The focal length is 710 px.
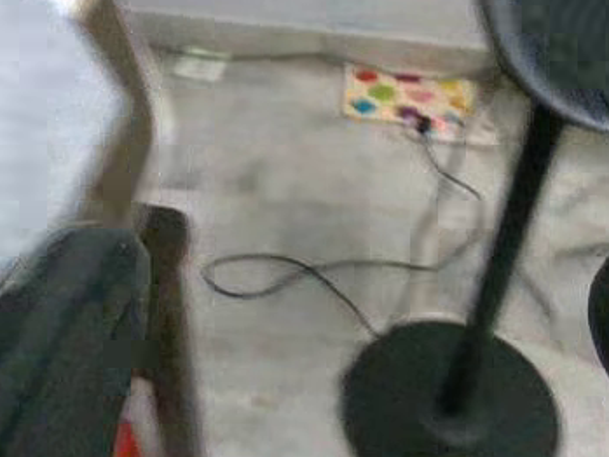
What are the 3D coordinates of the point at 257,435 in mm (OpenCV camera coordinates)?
(-61, 266, 907)

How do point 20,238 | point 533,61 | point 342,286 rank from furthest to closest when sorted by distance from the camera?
1. point 342,286
2. point 533,61
3. point 20,238

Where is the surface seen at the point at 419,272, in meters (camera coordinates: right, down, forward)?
(0.182, 0.072, 1.121)

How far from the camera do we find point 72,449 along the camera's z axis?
7.4 centimetres

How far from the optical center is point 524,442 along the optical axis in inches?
35.30

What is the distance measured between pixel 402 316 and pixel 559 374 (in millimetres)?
239

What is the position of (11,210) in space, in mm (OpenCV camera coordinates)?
(-90, -5, 221)

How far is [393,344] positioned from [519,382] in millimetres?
179

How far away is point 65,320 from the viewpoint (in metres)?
0.073

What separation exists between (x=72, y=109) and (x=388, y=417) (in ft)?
2.397

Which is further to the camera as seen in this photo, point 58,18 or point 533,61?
point 533,61

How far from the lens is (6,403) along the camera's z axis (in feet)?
0.204

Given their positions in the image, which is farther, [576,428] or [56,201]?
[576,428]

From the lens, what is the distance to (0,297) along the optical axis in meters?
0.076

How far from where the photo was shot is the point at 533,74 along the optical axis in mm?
462

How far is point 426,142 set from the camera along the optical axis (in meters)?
1.359

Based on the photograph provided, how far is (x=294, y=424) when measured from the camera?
919 millimetres

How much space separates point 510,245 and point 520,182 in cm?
7.9

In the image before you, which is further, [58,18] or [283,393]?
[283,393]

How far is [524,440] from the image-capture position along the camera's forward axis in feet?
2.948

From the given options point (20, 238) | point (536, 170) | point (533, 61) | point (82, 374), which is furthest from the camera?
point (536, 170)

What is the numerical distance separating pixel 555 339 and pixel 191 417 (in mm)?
577

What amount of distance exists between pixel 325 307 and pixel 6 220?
85.7 centimetres
